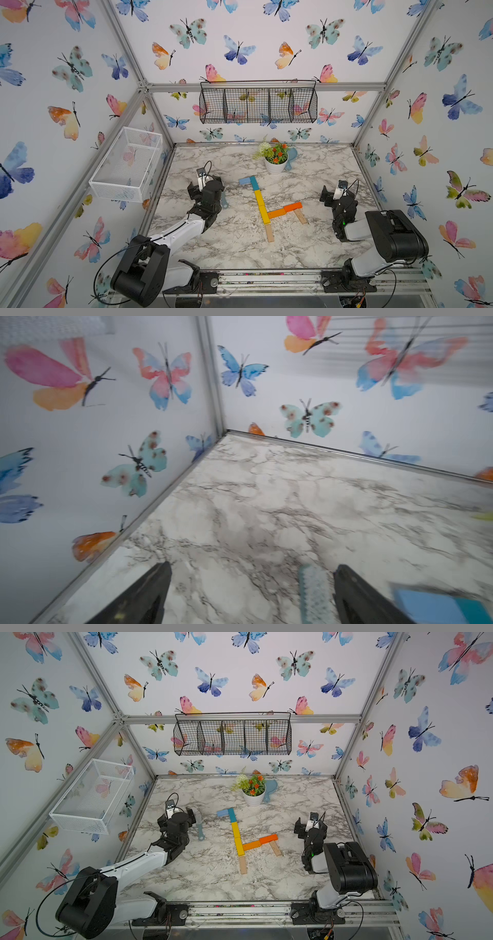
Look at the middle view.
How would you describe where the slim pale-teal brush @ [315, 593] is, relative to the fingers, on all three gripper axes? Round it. right 8 cm, down 14 cm and forward 7 cm
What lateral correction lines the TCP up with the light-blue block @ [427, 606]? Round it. right 21 cm
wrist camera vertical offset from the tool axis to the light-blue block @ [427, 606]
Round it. down 14 cm
